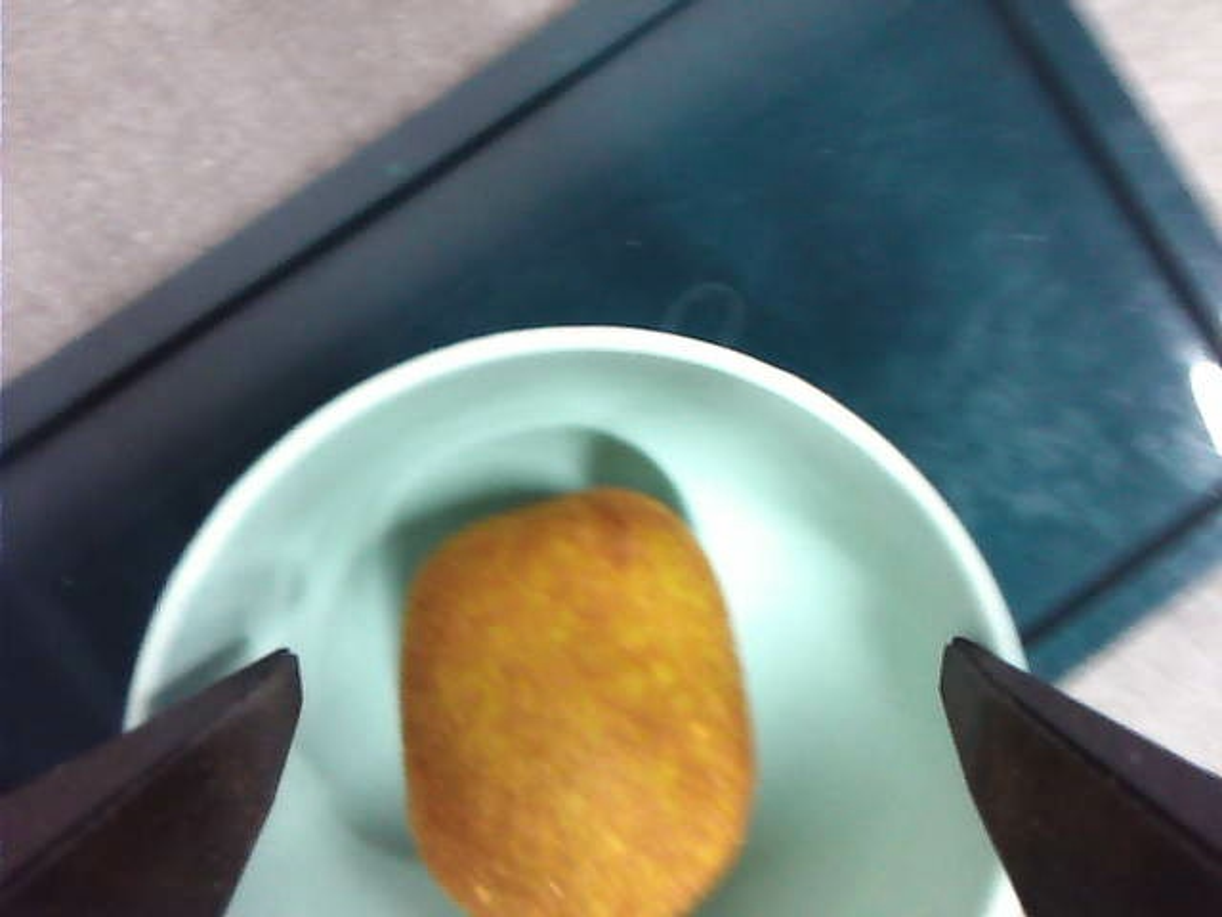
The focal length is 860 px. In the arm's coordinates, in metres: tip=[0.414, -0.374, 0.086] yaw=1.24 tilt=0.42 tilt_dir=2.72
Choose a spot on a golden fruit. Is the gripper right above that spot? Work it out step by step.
Golden fruit: pixel (575, 698)
Spot straight below the gripper: (632, 664)
Gap right in the picture: about -0.008 m
Gap up in the picture: about -0.005 m
Picture right, in the arm's axes = (cos(yaw), sin(yaw)) = (cos(1.24), sin(1.24)) = (0.325, 0.946)
Picture up, in the arm's axes = (-sin(yaw), cos(yaw)) = (-0.946, 0.325)
Move = gap right * picture right + gap up * picture up = -0.008 * (0.325, 0.946) + (-0.005) * (-0.946, 0.325) = (0.002, -0.009) m
Goal = tip + move = (0.414, -0.374) + (0.002, -0.009) = (0.416, -0.383) m
Length of the move = sqrt(0.002^2 + (-0.009)^2) = 0.009 m
Lined up (within 0.02 m)? 0.009 < 0.02, so yes
